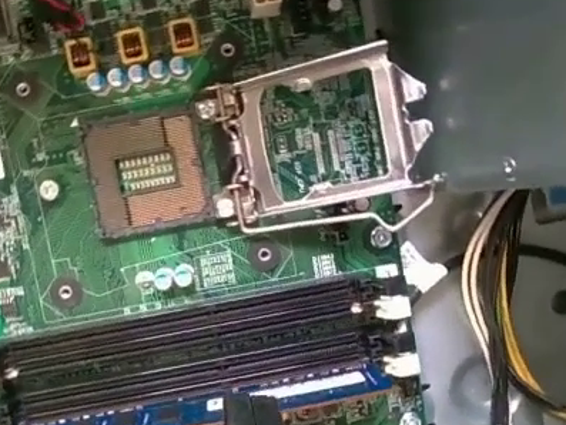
I'd like the distance from the camera to the open processor socket. I need it in cm. about 20 centimetres
I'd like the distance from the camera to the ram. I need it in cm. about 19 centimetres
Could you tell me the width of the open processor socket? I need it in cm. about 4 centimetres
